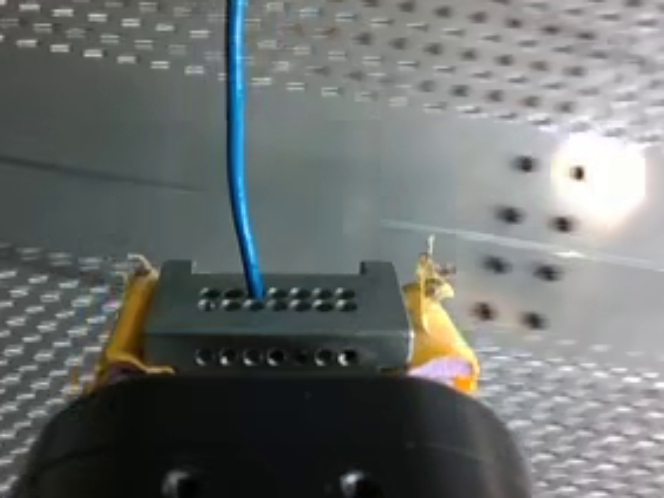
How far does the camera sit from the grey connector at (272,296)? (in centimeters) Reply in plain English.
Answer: The grey connector at (272,296) has a depth from the camera of 11.8 centimeters.
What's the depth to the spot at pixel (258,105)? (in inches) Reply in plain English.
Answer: In this image, the depth of the spot at pixel (258,105) is roughly 16.2 inches.
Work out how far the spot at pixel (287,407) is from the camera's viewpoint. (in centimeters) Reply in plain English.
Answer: The camera sees the spot at pixel (287,407) at a depth of 8.1 centimeters.
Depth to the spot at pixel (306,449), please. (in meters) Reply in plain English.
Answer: From the lens, the spot at pixel (306,449) is about 0.076 meters away.
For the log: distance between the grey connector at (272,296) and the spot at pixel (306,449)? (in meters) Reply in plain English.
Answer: The segment joining the grey connector at (272,296) and the spot at pixel (306,449) has a length of 0.045 meters.
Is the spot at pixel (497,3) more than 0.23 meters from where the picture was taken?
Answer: Yep
